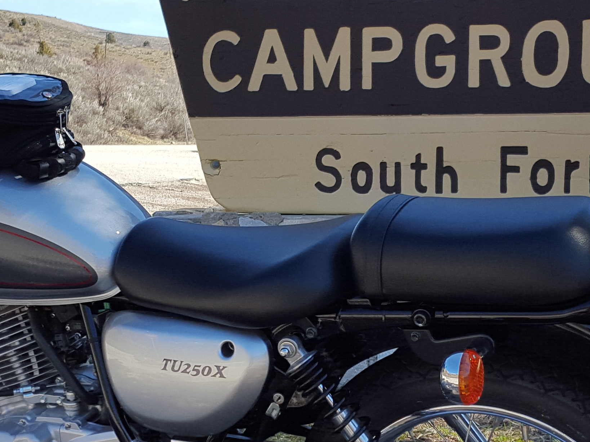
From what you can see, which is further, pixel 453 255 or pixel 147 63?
pixel 147 63

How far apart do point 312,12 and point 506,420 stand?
8.77 ft

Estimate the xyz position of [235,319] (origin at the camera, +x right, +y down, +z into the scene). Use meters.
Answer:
(-0.12, 0.20, 2.32)

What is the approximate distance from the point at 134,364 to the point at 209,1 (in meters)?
2.60

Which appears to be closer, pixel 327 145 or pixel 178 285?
pixel 178 285

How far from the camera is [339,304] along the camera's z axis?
2.29m

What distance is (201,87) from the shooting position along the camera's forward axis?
4731 millimetres

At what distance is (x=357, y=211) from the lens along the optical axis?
4652mm

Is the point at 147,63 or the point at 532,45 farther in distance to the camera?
the point at 147,63

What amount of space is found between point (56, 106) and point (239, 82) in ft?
7.11

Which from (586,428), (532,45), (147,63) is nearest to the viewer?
(586,428)

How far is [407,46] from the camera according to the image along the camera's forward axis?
14.8 feet

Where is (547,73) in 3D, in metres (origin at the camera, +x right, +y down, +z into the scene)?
(0.97, -0.56, 4.36)

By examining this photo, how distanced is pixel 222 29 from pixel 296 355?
262 cm

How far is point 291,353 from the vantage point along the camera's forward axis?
2301 millimetres

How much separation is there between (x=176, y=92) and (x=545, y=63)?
117 ft

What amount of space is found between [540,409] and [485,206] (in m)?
0.42

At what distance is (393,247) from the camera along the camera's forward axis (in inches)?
86.7

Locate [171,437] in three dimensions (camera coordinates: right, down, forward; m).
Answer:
(-0.28, 0.49, 2.50)

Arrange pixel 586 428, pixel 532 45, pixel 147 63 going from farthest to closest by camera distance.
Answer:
pixel 147 63 → pixel 532 45 → pixel 586 428

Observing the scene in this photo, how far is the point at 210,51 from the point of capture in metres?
4.70

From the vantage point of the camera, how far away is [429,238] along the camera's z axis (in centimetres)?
219

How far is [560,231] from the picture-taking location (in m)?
2.14
